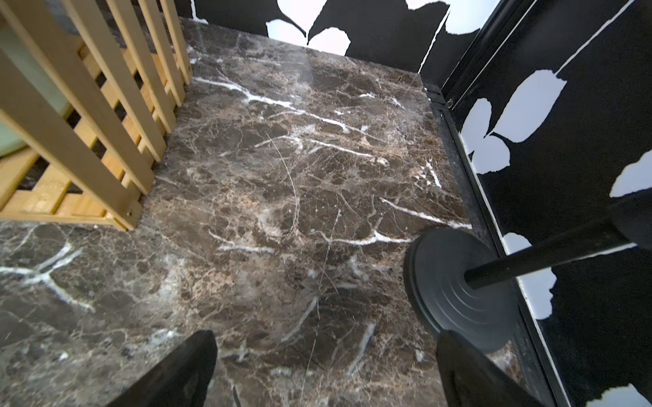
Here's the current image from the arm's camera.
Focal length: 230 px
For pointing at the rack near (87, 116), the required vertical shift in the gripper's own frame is up.
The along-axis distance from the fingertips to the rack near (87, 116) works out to 9 centimetres.
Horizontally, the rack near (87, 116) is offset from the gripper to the left.
